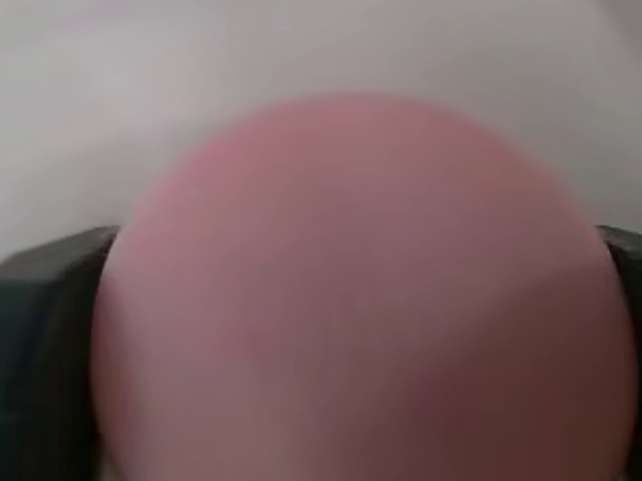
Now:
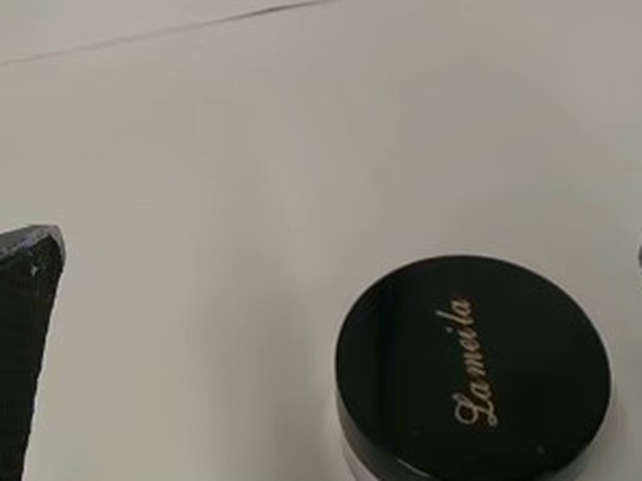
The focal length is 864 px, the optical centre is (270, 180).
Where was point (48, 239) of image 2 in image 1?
on the gripper
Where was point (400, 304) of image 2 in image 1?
out of view
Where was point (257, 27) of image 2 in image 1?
out of view
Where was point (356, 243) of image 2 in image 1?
out of view
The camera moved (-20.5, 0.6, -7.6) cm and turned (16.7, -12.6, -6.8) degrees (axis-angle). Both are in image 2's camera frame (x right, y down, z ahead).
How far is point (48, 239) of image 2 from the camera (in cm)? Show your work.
Same point in image 1: it moves with the camera, so can't triangulate
Depth by eye ≈ 9.6 cm
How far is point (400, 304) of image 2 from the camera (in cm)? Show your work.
Same point in image 1: out of view, so can't triangulate
Depth by eye ≈ 17.3 cm
